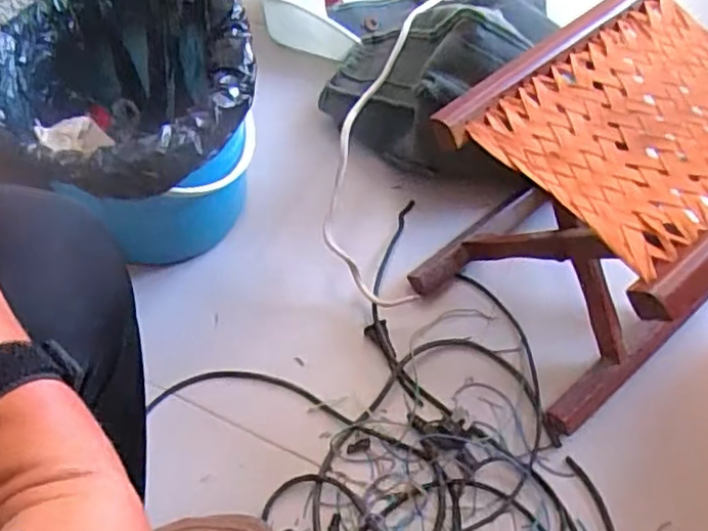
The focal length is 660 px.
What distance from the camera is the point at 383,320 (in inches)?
30.97

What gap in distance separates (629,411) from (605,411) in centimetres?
2.5

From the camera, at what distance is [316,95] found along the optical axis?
972mm

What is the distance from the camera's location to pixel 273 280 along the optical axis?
0.839 m

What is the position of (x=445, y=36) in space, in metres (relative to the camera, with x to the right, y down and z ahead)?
(0.104, -0.260, 0.739)

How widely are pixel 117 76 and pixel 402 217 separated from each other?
1.364 ft

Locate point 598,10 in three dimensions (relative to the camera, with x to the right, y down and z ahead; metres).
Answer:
(0.234, -0.245, 0.628)

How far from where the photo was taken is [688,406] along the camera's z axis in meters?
0.712

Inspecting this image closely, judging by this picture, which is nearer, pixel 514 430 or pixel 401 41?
pixel 514 430

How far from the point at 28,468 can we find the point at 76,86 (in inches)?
27.84

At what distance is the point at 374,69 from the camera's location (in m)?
0.902

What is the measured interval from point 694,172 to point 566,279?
267mm

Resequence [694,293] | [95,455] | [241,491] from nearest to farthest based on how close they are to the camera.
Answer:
[95,455] → [694,293] → [241,491]

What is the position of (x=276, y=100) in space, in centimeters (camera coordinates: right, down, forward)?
(-11.8, -25.1, 99.2)

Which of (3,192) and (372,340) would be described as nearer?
(3,192)

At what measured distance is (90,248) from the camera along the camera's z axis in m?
0.385

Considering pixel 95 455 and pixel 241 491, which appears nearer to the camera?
pixel 95 455

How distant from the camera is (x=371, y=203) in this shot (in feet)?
2.927

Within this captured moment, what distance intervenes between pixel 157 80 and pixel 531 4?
0.576 m

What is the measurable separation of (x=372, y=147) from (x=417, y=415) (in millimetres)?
364

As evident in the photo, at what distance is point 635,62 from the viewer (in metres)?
0.603

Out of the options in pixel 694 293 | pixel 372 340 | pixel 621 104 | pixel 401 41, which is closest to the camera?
pixel 694 293

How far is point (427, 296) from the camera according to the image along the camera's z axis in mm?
818
